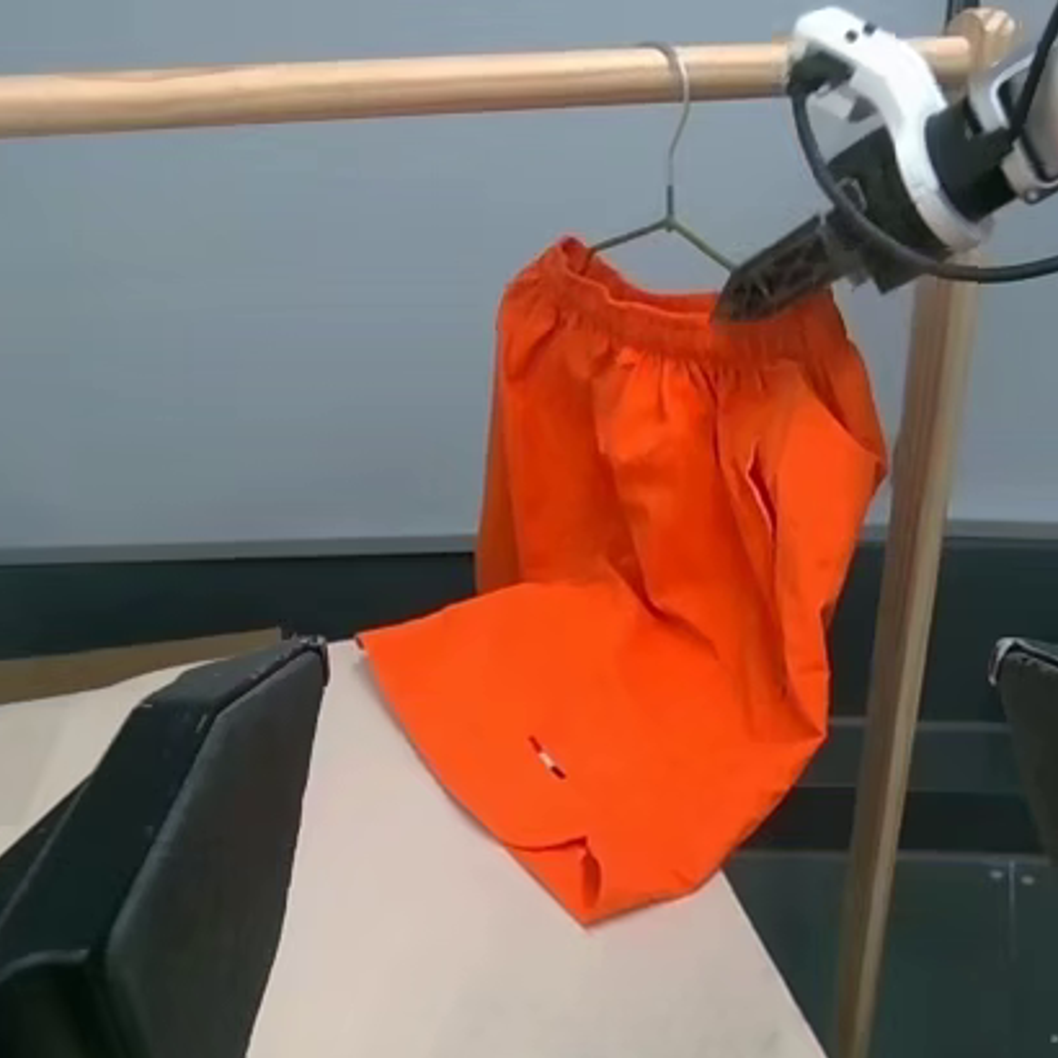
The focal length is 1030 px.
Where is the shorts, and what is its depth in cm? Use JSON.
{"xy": [643, 571], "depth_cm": 61.0}
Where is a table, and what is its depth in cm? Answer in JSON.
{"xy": [491, 1036], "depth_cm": 37.7}
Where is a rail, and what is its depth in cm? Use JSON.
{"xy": [259, 96], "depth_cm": 55.7}
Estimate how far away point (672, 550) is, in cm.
58.7
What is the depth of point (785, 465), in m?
0.497
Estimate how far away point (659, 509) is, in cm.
58.3
